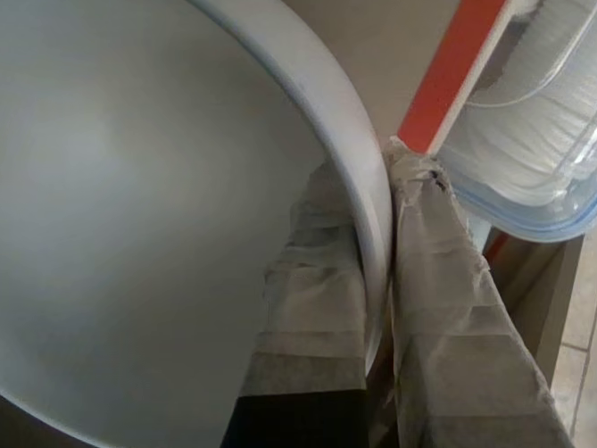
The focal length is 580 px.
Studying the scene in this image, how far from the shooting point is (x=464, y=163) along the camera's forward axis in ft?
1.133

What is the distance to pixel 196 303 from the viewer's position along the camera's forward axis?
17.3 centimetres

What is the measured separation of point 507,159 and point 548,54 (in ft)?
0.203

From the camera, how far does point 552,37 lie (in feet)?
0.958

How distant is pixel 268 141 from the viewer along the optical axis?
5.82 inches

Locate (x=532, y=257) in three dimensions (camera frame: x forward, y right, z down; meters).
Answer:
(0.596, 0.248, 0.035)

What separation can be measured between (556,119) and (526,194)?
0.166 ft

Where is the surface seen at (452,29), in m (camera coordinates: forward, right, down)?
(0.124, 0.034, -0.043)

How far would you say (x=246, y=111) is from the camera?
0.146 m

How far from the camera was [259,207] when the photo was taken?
0.160 meters

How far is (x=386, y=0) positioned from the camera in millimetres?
126

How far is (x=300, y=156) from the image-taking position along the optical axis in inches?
5.79

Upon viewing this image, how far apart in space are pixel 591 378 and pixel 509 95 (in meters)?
0.514
